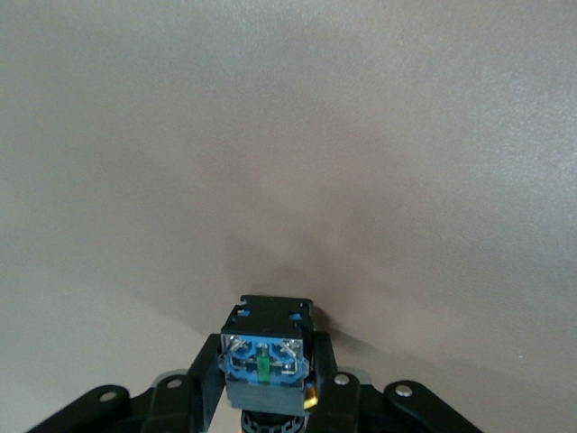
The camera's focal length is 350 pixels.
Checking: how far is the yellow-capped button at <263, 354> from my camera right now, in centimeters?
Roughly 13.4 centimeters.
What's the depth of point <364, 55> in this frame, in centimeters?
The camera is 11.6 centimeters from point <364, 55>.
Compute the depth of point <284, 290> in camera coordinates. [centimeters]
It's 15.4 centimeters away.
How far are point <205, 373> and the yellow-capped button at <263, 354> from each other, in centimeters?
Around 2.2 centimeters.
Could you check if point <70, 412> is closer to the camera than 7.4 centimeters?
no
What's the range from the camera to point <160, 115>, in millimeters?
Close to 140 millimeters.
